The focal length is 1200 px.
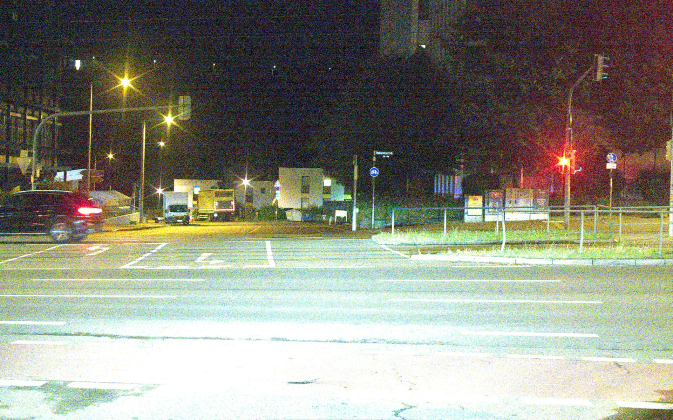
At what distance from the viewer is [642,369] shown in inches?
440

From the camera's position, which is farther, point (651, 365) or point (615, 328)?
point (615, 328)

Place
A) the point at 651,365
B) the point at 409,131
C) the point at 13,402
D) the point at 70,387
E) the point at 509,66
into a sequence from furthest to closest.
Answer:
the point at 409,131, the point at 509,66, the point at 651,365, the point at 70,387, the point at 13,402

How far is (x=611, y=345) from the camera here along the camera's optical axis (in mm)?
12729

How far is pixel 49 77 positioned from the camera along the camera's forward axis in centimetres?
7600

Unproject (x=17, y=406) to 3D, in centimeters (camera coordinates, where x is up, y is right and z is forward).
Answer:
(-142, -226, 855)

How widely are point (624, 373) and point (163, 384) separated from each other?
13.7ft

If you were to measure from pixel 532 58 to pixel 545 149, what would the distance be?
15.7 feet

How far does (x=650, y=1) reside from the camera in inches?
2088

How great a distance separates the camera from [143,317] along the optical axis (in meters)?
14.5

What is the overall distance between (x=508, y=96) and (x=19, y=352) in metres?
42.4

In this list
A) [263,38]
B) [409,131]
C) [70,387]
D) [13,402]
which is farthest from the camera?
[409,131]

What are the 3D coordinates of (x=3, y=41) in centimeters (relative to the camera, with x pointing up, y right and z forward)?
(867, -1752, 6362)

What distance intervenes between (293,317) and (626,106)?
42.1 metres

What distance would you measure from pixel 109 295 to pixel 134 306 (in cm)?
162

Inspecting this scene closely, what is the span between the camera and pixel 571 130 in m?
51.5

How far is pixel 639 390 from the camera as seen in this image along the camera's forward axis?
9.90m

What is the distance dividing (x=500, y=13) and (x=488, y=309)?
39.2m

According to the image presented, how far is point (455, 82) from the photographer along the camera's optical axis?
59932 mm

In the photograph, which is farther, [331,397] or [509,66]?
[509,66]

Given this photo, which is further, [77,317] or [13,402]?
[77,317]

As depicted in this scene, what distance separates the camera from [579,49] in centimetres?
5135

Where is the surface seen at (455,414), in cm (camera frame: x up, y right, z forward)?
(-149, 87, 862)
